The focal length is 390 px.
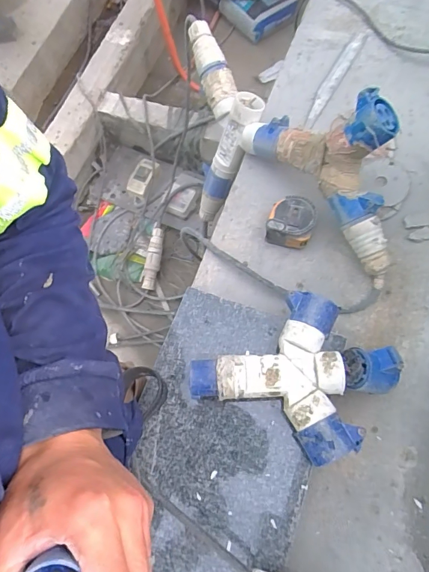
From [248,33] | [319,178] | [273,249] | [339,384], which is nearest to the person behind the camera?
[339,384]

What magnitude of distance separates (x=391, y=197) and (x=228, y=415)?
0.390 metres

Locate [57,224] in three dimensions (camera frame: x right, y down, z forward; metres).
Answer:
(-0.129, -0.051, 0.321)

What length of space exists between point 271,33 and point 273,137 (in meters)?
1.183

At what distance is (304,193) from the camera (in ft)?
1.871

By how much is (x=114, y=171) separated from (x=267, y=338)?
44.18 inches

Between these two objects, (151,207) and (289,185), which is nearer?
(289,185)

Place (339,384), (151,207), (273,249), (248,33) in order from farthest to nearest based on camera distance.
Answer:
(248,33)
(151,207)
(273,249)
(339,384)

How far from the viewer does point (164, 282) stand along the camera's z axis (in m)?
1.331

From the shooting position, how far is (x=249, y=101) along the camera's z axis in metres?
0.601

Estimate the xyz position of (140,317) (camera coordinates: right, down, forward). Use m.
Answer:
(-0.246, 0.104, 1.291)

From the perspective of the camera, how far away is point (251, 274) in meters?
0.550

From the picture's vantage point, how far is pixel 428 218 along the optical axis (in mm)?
563

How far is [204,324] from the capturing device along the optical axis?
51.2 centimetres

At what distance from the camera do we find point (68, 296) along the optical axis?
0.310 m

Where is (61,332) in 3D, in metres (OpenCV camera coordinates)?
(-0.115, 0.035, 0.292)

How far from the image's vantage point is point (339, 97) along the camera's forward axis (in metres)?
0.653

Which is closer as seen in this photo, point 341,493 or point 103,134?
point 341,493

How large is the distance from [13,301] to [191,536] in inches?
12.62

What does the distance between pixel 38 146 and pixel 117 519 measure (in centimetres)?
26.7

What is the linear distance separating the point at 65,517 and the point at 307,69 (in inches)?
28.45

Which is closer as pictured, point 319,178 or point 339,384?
point 339,384

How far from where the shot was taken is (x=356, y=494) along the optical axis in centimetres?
46.1
